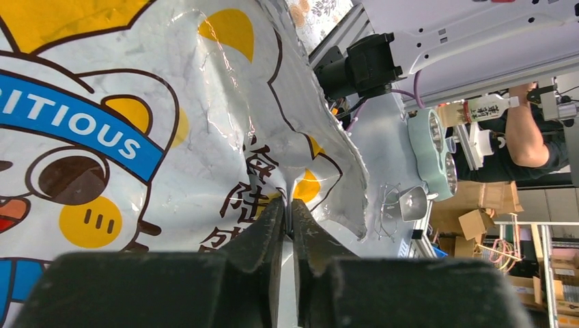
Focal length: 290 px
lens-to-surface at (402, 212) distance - 68.0 cm
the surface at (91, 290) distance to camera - 3.2 cm
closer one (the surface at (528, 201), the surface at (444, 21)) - the surface at (444, 21)
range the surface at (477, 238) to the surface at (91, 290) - 335.5 cm
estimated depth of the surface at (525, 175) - 119.9 cm
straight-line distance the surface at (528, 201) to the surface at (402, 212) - 347.9 cm
